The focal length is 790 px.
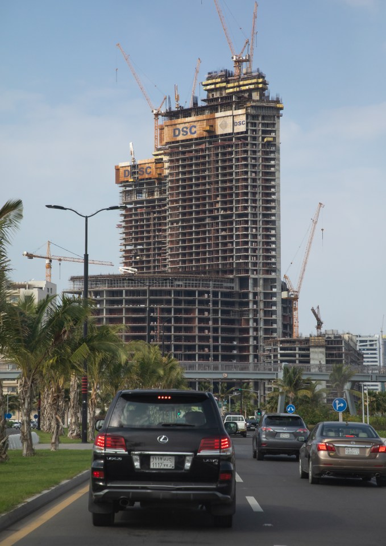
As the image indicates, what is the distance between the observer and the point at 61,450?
29.0m

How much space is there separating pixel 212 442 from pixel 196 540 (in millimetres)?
1154

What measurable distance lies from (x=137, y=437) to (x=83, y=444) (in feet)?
86.5

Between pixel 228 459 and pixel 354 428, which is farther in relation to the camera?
pixel 354 428

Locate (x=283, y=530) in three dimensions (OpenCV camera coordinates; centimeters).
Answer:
(116, 328, 1005)

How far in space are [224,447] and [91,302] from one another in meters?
17.1

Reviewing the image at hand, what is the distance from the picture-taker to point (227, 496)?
9578 millimetres

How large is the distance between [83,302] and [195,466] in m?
16.7

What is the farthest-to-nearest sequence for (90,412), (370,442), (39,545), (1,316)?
(90,412) → (1,316) → (370,442) → (39,545)

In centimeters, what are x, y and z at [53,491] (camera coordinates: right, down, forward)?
(-237, 369, 1336)

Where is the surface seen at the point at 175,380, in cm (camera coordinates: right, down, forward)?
(-173, 1050, 7738)

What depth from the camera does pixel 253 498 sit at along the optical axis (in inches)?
552

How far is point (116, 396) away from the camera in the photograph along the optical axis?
994cm

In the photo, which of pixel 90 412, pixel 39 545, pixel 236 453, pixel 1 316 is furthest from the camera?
pixel 90 412

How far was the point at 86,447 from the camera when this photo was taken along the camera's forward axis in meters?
32.5

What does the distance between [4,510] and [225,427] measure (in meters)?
3.11

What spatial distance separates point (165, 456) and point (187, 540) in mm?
987

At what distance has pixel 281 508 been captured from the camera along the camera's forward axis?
492 inches

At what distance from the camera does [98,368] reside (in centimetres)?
4406

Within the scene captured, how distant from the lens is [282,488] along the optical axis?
53.0 ft

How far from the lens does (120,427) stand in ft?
31.8

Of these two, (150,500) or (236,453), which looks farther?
(236,453)
